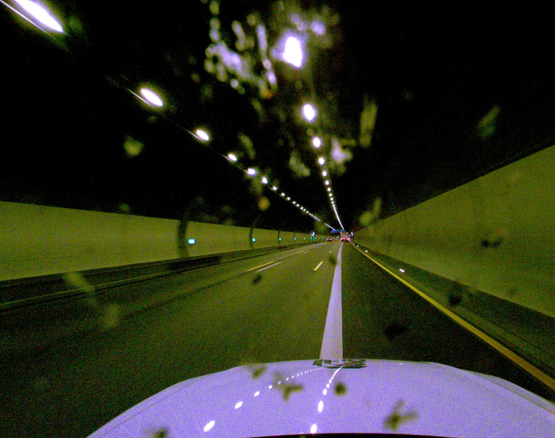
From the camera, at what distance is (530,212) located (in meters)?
5.87

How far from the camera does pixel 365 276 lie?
1214cm

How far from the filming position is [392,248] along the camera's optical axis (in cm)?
2282

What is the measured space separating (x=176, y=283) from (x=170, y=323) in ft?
19.4

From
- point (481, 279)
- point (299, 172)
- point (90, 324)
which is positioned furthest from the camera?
point (299, 172)

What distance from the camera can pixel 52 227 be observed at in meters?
16.6

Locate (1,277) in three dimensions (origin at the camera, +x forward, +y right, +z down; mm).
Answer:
(14084, -10012, 2213)

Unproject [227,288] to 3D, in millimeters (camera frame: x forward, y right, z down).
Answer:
(10231, -1432, 2097)

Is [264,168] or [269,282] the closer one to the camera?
[269,282]

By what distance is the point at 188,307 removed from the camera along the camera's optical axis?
7462 mm

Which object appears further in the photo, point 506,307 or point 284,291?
point 284,291

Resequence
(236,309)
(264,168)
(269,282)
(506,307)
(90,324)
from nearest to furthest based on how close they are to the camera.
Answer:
1. (506,307)
2. (90,324)
3. (236,309)
4. (269,282)
5. (264,168)

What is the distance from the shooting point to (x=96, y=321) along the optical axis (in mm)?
6600

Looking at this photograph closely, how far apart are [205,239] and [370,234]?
21.4m

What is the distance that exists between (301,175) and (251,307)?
28.8m

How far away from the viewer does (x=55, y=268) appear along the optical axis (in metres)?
16.4

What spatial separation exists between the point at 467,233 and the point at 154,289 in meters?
9.64

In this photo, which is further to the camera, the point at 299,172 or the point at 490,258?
the point at 299,172

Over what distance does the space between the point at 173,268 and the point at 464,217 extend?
1208 centimetres

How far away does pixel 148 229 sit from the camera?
23664mm

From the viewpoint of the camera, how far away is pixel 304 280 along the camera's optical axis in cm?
1159

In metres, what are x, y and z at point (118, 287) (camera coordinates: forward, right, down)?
(11.28, -4.86, 2.18)

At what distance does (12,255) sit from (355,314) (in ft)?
47.6
